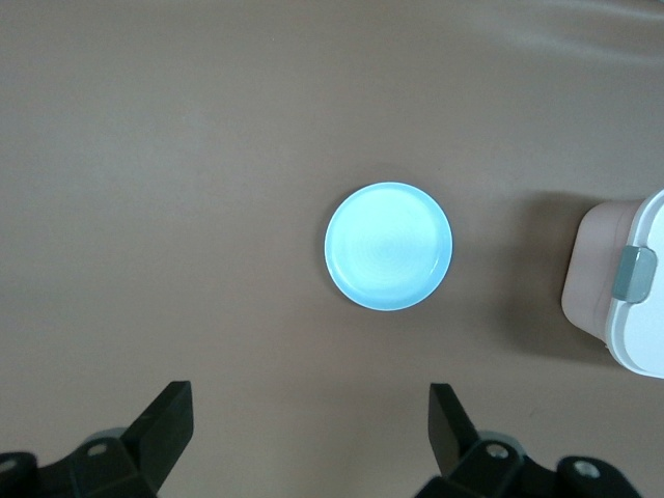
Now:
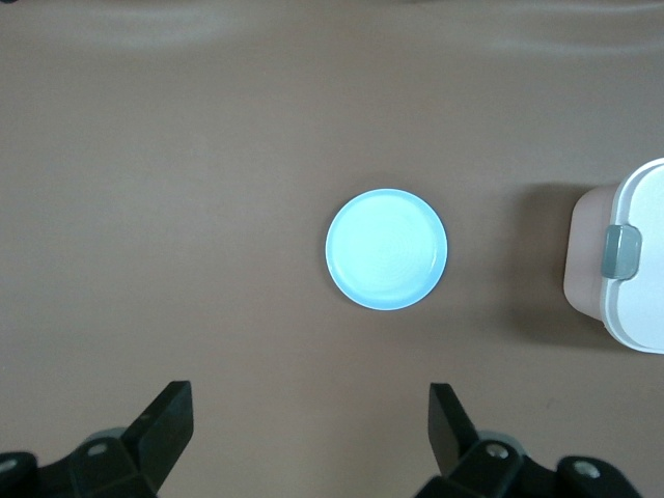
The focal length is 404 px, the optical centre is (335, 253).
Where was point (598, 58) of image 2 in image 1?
[623, 66]
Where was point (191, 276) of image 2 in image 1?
[174, 258]
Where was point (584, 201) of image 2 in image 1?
[594, 215]
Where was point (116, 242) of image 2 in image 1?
[91, 214]
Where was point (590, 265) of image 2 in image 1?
[596, 282]
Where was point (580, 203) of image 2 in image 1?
[589, 217]
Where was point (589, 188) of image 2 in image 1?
[599, 201]
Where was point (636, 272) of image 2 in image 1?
[647, 296]
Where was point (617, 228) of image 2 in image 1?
[635, 250]
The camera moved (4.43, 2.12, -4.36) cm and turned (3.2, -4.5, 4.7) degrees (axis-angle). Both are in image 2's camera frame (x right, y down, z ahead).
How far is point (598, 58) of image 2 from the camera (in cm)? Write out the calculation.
Same point in image 1: (623, 66)
Lens distortion: small
With the camera's turn undone = (623, 66) rotated by (-3.2, 4.5, -4.7) degrees = (649, 58)
Shift in x = 649 - 598 = 51 px
Pixels from centre = 649 - 335 = 314 px
Depth = (focal length * move right - pixels from centre * move ahead) / shift = (404 * 4.43 - 314 * (-4.36)) / 51 = (1789.72 - (-1369.04)) / 51 = 3158.76 / 51 = 61.9 cm
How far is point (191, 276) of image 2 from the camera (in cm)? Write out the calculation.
Same point in image 1: (174, 258)
Lens distortion: small
With the camera's turn undone = (174, 258) rotated by (-3.2, 4.5, -4.7) degrees = (211, 292)
Shift in x = 211 - 191 = 20 px
Pixels from centre = 211 - 335 = -124 px
Depth = (focal length * move right - pixels from centre * move ahead) / shift = (404 * 4.43 - (-124) * (-4.36)) / 20 = (1789.72 - 540.64) / 20 = 1249.08 / 20 = 62.5 cm
